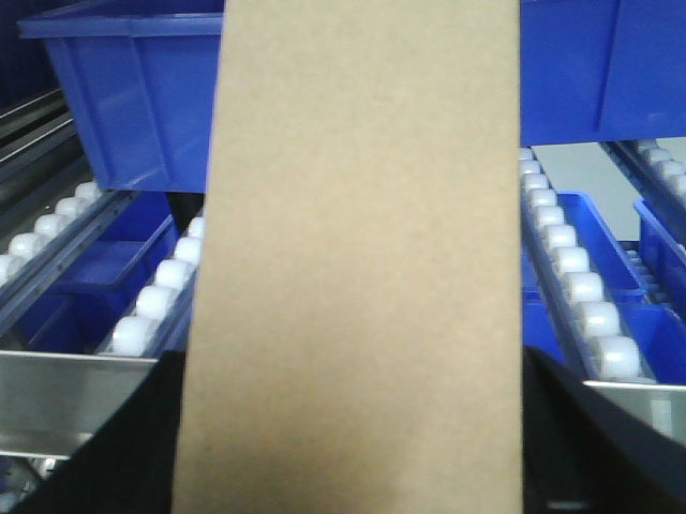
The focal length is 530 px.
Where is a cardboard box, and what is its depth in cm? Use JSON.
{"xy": [366, 257], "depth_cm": 8.4}
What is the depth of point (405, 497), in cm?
7.8
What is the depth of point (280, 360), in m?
0.082
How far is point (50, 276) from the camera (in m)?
0.486
